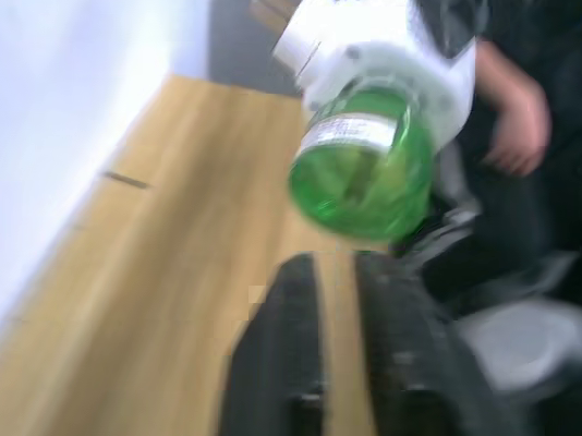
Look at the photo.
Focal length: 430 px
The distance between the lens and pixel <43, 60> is 303 mm.
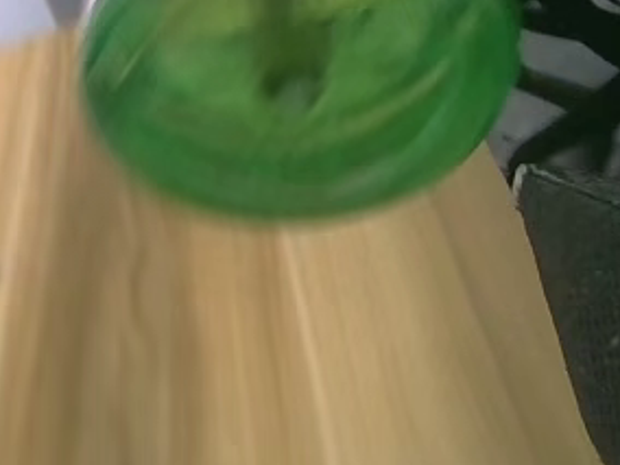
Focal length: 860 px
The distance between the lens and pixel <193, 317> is 394 mm.
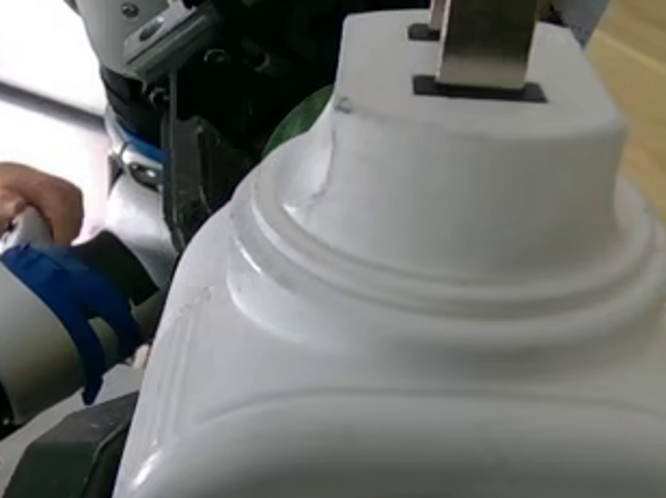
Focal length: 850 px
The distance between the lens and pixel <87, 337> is 316 mm.
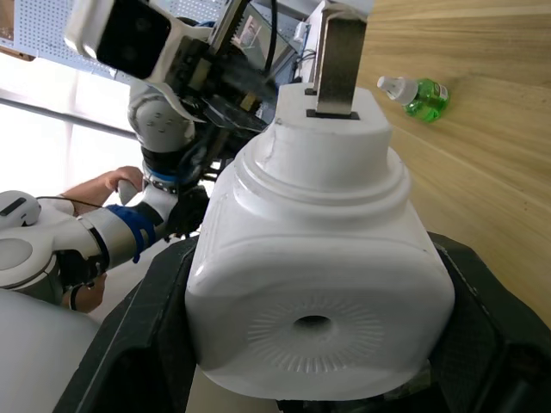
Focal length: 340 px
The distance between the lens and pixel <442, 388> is 74 mm.
